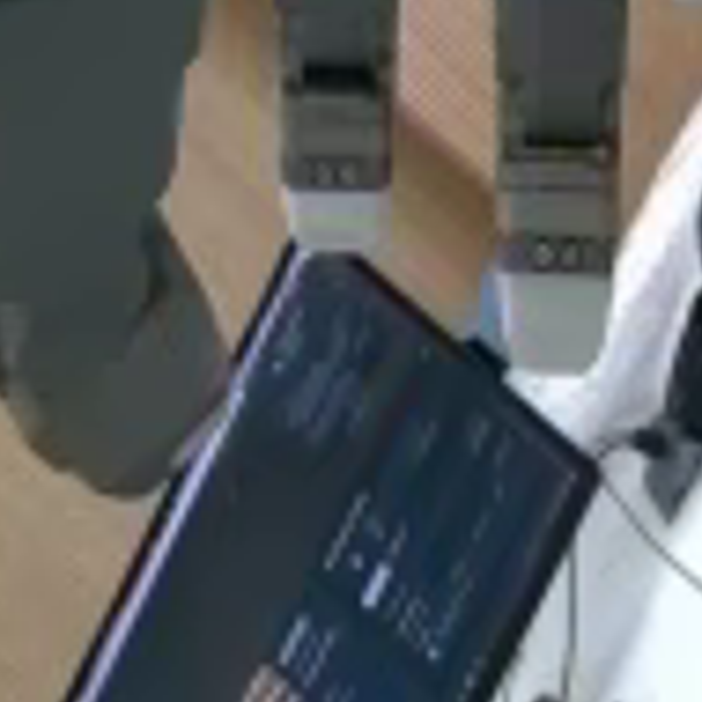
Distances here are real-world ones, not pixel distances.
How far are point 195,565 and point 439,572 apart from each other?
223mm

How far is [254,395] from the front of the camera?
0.952 meters

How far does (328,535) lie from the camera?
3.076 feet

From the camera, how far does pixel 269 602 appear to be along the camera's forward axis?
94.8 centimetres

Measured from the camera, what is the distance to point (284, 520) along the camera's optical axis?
37.23 inches

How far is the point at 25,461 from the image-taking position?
8.635ft

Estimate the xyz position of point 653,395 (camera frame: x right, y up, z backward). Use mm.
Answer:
(304, -34, -993)

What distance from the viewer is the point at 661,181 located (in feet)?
3.437

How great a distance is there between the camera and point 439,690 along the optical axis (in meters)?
0.917

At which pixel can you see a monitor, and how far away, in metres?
(299,653), 0.942 metres

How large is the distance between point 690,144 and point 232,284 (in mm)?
1737

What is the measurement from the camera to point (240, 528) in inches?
37.55

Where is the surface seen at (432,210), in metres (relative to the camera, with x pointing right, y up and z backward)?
(0.215, 0.277, -2.629)

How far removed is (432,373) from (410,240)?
1725 millimetres
